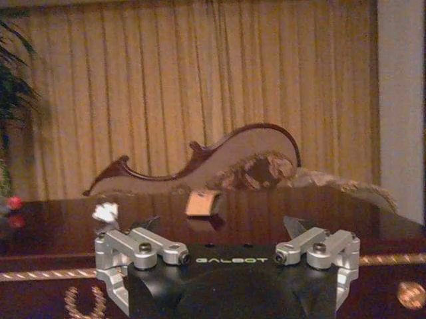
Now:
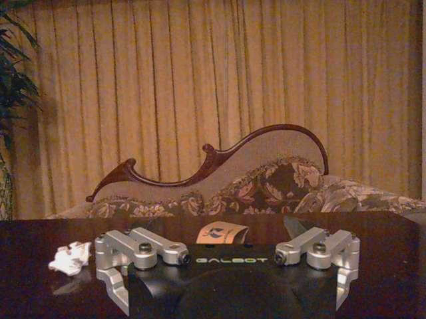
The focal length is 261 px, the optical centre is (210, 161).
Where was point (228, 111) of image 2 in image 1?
[212, 111]
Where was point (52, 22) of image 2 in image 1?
[45, 28]
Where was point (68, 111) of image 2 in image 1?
[61, 113]
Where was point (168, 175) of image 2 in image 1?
[158, 170]
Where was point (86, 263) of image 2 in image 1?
[116, 217]
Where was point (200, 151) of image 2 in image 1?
[187, 148]
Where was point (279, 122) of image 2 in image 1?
[258, 122]
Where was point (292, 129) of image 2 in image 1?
[269, 127]
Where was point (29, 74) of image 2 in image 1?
[25, 78]
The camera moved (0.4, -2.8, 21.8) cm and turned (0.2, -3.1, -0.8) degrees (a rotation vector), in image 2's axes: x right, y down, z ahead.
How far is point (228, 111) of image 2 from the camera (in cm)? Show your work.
Same point in image 1: (212, 111)
Lens distortion: small
Without the rotation = (212, 111) rotated by (-0.2, 3.1, 0.8) degrees = (227, 112)
Shift in x = 227 − 228 = -1 px, too small to triangulate
Estimated depth ≈ 229.3 cm
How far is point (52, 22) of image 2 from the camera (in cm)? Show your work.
Same point in image 1: (45, 28)
Lens distortion: small
Without the rotation = (45, 28) rotated by (-0.2, 3.1, 0.8) degrees = (66, 31)
Shift in x = 66 − 52 = 14 px
Pixels from centre = 66 − 210 = -144 px
Depth = (focal length × move right − pixels from centre × move ahead) / shift = (261 × 0.4 − (-144) × 21.8) / 14 = (104.4 − (-3139.2)) / 14 = 3243.6 / 14 = 231.7 cm
